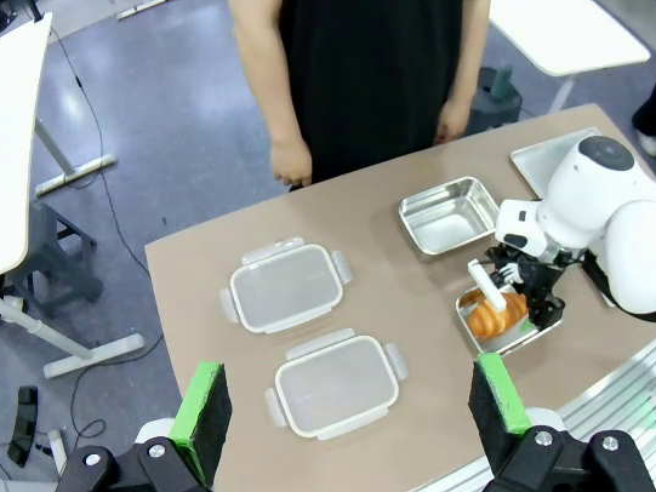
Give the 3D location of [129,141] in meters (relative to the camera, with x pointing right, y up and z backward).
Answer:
(-1.048, 0.548, -2.108)

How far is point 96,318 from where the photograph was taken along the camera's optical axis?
1.67 m

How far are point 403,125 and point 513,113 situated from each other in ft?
3.60

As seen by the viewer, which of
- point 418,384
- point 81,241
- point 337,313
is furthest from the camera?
point 81,241

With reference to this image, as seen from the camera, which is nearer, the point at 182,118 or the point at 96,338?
the point at 96,338

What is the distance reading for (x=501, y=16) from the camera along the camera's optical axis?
121.3 centimetres

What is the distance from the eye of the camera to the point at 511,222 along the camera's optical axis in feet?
1.79

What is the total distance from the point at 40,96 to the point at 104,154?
3.065 ft

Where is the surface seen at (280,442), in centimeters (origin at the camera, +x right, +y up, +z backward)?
(-7.9, -31.7, -66.0)

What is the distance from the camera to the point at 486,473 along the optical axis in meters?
0.74

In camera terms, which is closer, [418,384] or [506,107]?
[418,384]

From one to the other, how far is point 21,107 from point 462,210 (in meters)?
1.28

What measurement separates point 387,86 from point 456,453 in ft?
2.13

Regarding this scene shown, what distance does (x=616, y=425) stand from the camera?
0.76 metres

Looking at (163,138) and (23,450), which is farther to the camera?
(163,138)

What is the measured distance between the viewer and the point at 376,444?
656 mm

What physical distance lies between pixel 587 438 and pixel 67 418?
5.869 ft

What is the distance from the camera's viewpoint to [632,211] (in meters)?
0.43

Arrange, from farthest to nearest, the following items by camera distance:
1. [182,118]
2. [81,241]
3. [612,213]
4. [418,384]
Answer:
[182,118]
[81,241]
[418,384]
[612,213]

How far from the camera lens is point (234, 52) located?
242.7cm

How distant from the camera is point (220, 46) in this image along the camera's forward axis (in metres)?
2.46

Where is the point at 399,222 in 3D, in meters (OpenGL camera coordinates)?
(0.138, 0.046, -0.844)

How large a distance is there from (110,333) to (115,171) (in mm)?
841
